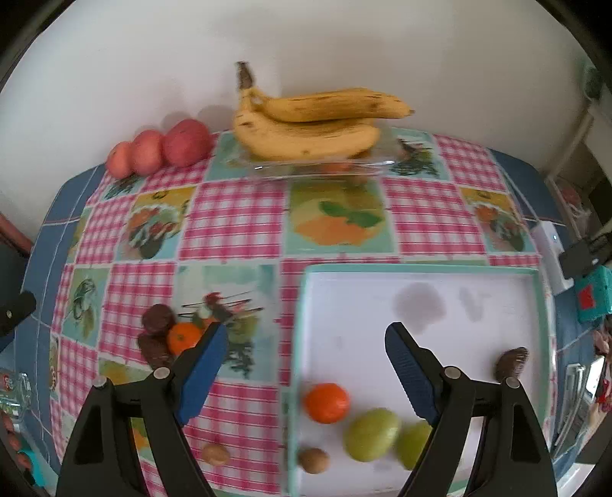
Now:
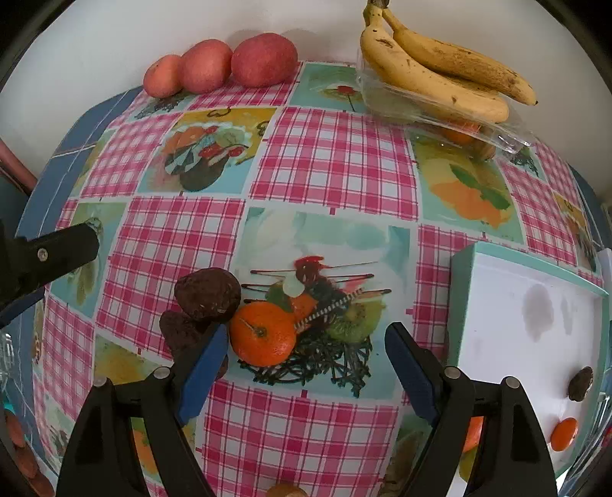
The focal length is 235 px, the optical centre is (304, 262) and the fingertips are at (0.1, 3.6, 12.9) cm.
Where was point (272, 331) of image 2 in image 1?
[186, 336]
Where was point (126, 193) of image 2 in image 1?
[107, 261]
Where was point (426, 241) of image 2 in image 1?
[286, 271]
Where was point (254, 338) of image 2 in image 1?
[178, 341]
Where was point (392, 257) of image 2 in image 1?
[262, 285]
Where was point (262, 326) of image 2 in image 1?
[181, 334]
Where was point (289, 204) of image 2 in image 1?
[200, 261]
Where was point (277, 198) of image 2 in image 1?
[193, 258]
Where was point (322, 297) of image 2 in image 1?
[220, 317]
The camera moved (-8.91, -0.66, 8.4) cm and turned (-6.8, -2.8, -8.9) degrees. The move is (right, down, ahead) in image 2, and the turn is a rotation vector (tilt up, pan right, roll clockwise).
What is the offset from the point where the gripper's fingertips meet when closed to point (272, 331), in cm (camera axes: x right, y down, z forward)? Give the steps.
Match in image 1: (186, 336)
Lens distortion: too large to triangulate
Estimated depth ≈ 11.4 cm
Right of the camera ≈ -1.6 cm
Down from the camera ≈ 3.5 cm
From the fingertips = (right, down, depth) - fingertips = (-1.6, 3.5, 11.4) - (0.1, 3.6, 12.9) = (-1.7, -0.1, -1.5) cm
If I closed now, would that point be between the fingertips? yes
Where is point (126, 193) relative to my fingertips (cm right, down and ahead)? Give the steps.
Match in image 1: (107, 261)
Lens distortion: too large to triangulate
Estimated depth ≈ 17.5 cm
Right of the camera ≈ -17.7 cm
Down from the camera ≈ -6.8 cm
From the fingertips = (right, down, depth) - fingertips = (-17.7, -6.8, 17.5) - (0.1, 3.6, 12.9) = (-17.8, -10.4, 4.6) cm
If I closed now, would that point be between the fingertips? no
